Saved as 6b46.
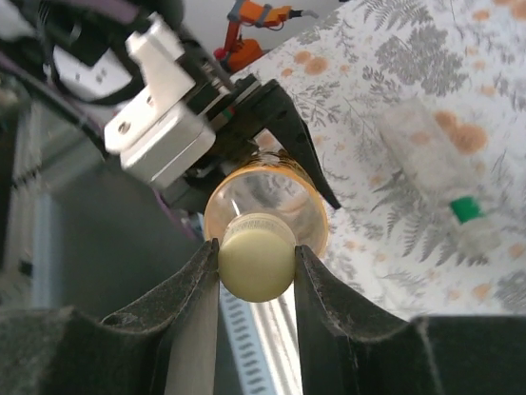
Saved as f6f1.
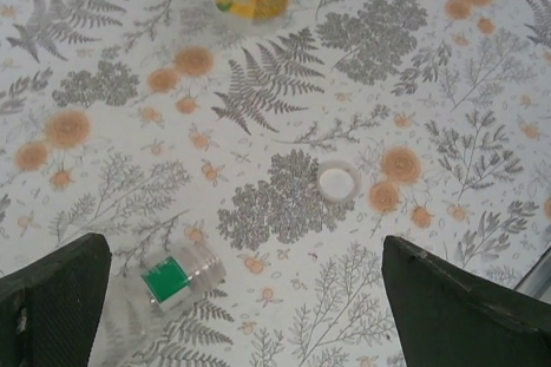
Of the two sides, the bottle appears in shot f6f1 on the left.
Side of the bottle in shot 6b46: right.
